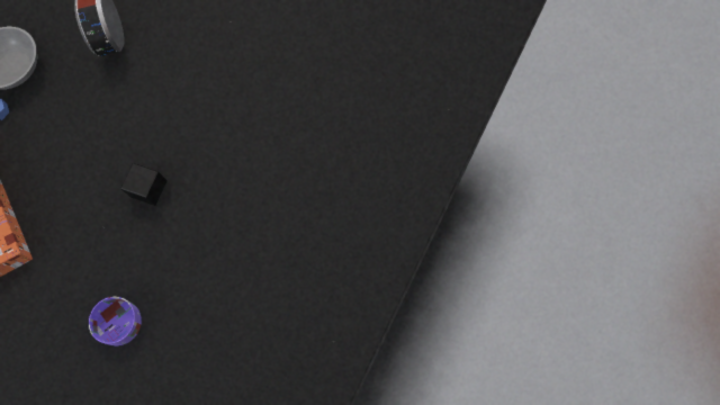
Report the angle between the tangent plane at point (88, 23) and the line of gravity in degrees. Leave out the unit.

56

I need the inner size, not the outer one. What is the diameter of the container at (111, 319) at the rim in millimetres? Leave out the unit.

54

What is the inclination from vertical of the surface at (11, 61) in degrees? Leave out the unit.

90

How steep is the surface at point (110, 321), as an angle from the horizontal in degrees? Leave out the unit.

0

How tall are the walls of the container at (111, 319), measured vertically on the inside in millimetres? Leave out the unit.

20

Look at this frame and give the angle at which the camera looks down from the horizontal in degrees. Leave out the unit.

71

